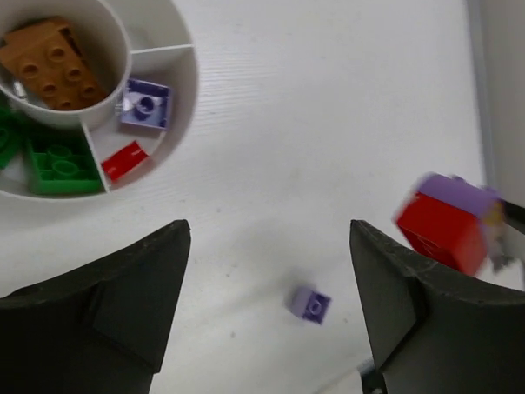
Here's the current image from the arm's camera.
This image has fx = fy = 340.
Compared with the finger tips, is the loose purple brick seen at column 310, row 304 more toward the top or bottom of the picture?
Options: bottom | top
bottom
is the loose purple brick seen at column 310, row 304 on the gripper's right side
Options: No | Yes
Yes
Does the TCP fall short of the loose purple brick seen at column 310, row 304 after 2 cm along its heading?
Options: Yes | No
Yes
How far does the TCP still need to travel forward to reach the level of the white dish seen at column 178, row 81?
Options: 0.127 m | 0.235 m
0.127 m
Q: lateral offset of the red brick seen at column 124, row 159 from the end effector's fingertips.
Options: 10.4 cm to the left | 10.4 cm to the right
10.4 cm to the left
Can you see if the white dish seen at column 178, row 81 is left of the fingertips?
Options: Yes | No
Yes
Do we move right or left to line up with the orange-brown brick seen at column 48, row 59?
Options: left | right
left
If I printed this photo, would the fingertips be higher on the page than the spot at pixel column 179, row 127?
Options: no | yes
no
